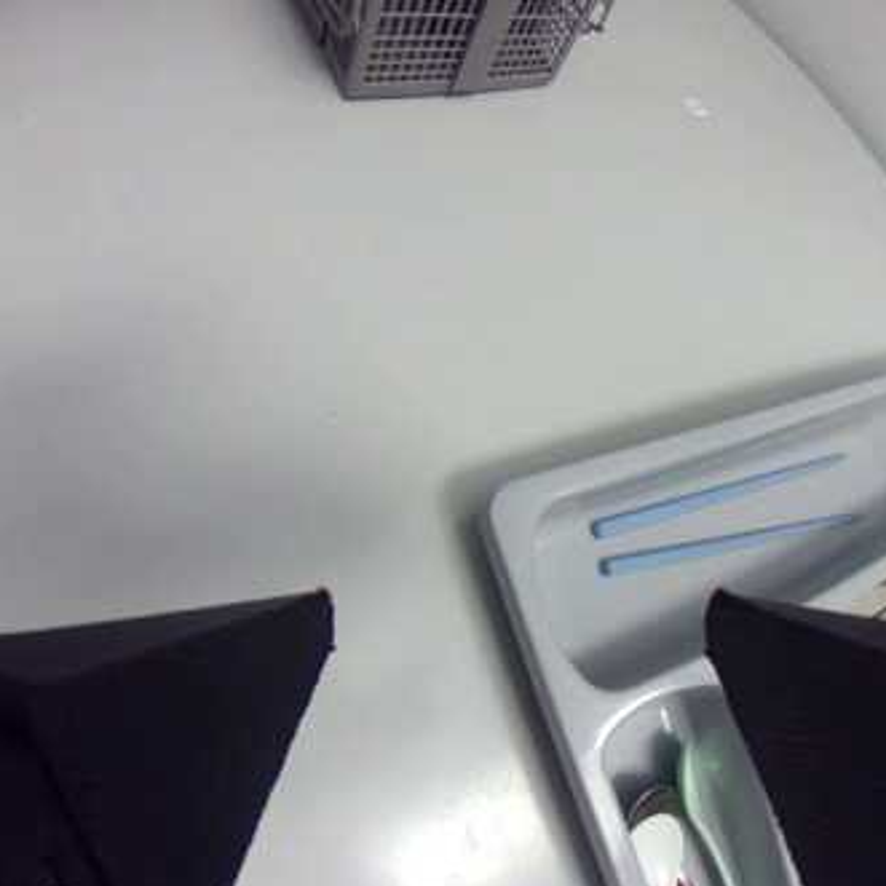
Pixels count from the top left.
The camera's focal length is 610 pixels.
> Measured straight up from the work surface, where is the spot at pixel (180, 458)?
0 millimeters
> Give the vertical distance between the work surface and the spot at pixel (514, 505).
33 millimeters
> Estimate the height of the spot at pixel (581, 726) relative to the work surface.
34 millimeters
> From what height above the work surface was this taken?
226 millimeters
